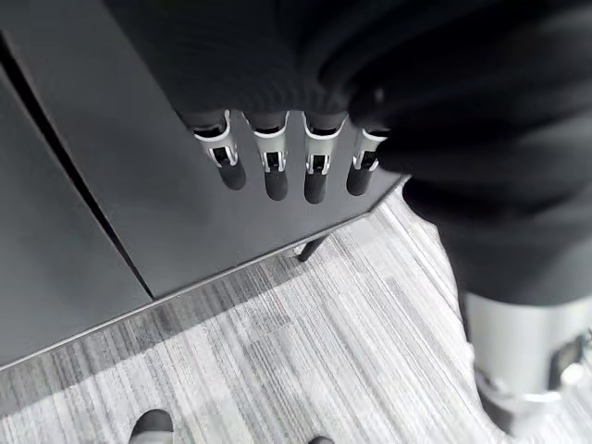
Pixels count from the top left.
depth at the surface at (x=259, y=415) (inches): 22.6
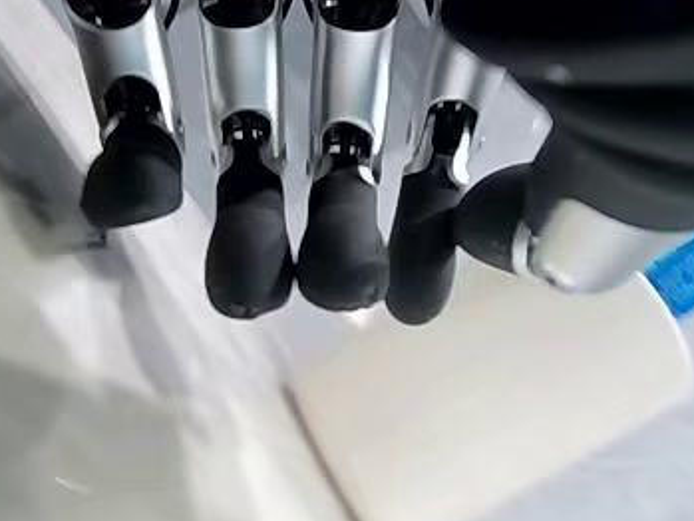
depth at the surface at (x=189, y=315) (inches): 9.1
